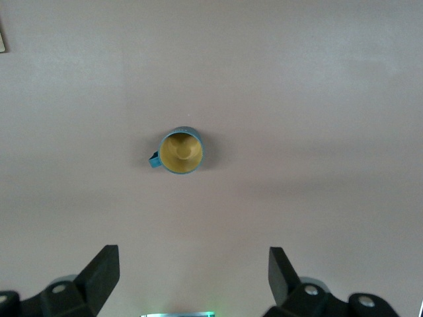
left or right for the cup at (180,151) left
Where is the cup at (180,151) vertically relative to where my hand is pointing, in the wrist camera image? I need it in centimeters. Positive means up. 3.1
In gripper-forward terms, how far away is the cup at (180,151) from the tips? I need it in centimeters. 40.5
